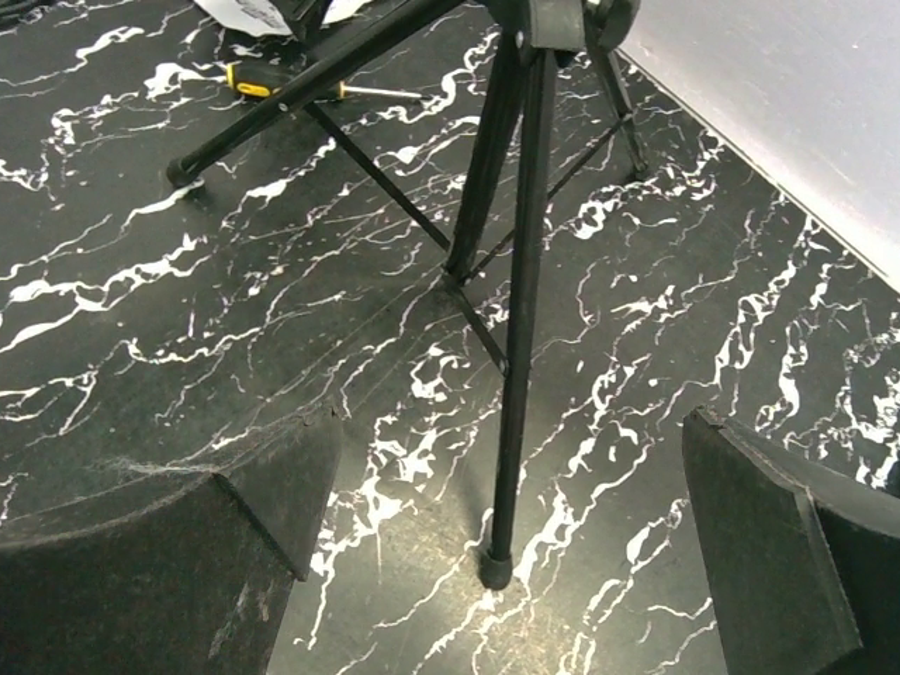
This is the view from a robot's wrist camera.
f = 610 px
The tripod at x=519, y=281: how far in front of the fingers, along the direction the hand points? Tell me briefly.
11.7 cm or so.
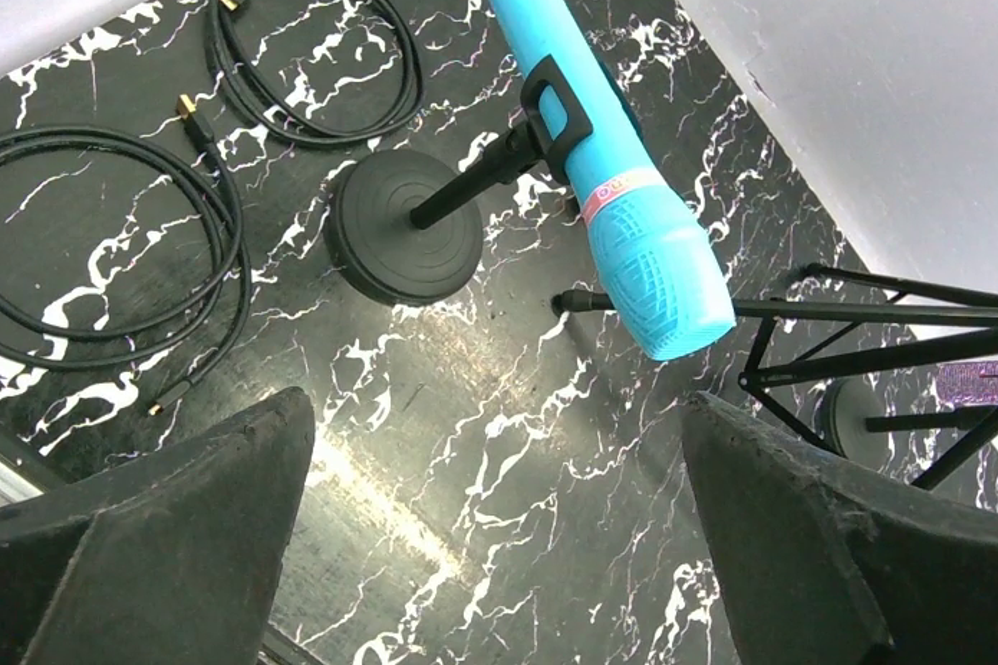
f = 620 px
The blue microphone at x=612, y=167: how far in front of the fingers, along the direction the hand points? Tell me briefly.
12.7 cm or so.
